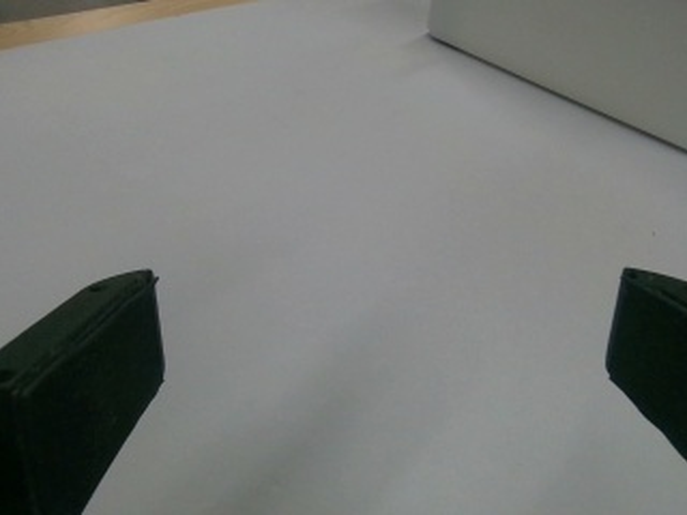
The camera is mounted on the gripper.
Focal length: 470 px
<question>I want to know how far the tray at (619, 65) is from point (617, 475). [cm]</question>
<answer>about 29.8 centimetres</answer>
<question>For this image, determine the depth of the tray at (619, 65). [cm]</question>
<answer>about 34.1 centimetres</answer>
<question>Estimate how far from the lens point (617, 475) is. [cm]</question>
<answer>about 16.6 centimetres</answer>
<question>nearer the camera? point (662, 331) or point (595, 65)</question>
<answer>point (662, 331)</answer>
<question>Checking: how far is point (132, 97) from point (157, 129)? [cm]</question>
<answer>about 4.3 centimetres</answer>
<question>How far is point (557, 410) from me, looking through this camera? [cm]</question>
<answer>about 18.1 centimetres</answer>
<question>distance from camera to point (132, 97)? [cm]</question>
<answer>about 29.7 centimetres</answer>
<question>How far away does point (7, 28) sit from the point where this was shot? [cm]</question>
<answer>about 37.8 centimetres</answer>
